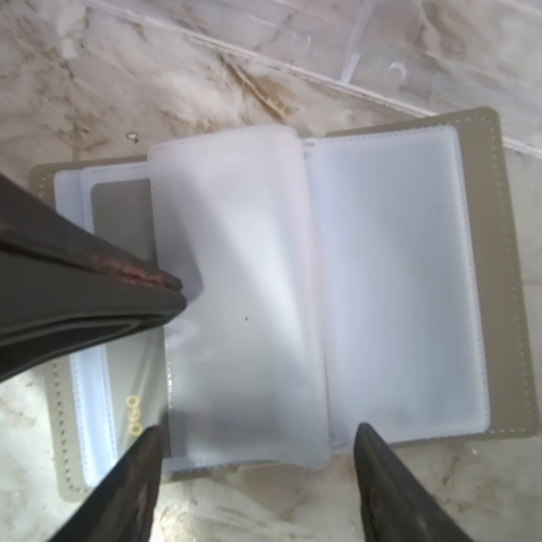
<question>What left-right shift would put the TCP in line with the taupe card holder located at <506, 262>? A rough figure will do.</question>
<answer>0.09 metres right</answer>
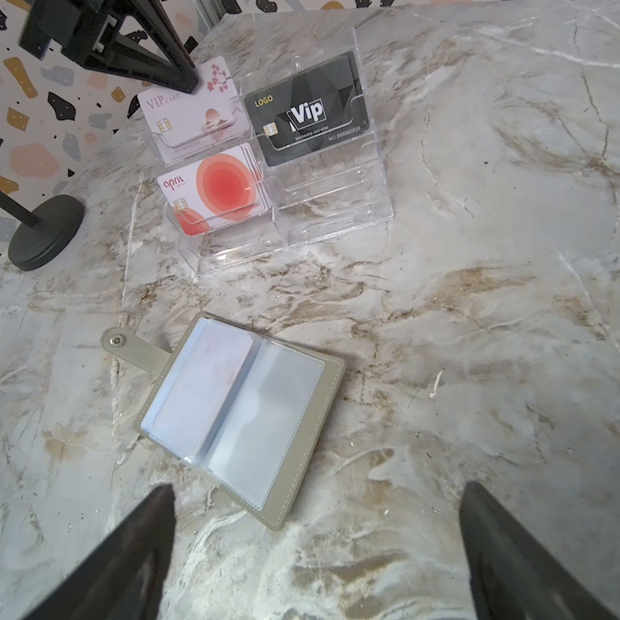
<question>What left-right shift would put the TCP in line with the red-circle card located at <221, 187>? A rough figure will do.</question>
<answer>0.09 metres left</answer>
